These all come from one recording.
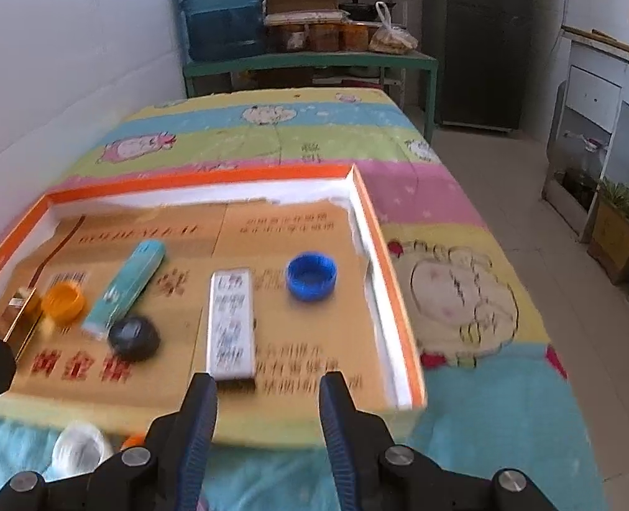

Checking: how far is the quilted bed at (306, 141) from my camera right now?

roughly 18.3 inches

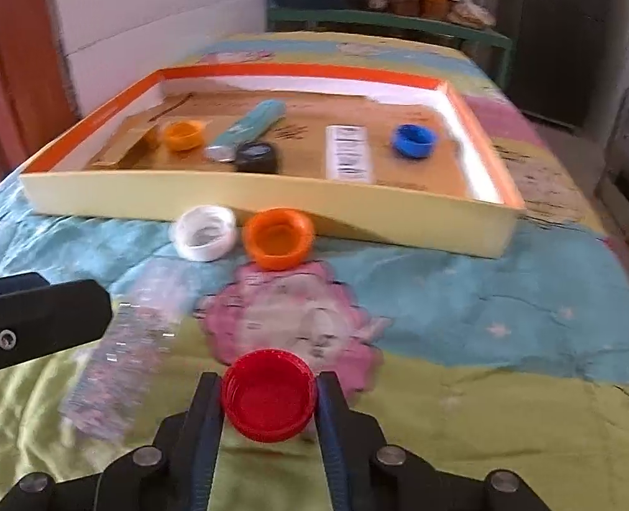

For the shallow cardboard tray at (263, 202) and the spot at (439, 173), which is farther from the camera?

the spot at (439, 173)

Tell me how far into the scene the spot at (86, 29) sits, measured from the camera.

roughly 13.2 inches

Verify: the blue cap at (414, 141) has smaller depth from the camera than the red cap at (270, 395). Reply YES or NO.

NO

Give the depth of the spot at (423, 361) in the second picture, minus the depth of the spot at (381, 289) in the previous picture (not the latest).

-3.3 inches

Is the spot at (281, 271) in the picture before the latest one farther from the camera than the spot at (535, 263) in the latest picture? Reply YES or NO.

YES

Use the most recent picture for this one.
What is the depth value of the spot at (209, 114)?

roughly 12.4 inches

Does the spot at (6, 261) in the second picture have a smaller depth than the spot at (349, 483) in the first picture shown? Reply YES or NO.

NO

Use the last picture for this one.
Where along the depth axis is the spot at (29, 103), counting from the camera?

roughly 11.3 inches

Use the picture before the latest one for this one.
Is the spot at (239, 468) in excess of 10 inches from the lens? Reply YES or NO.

NO

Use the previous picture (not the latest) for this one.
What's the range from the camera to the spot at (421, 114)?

roughly 88.7 inches

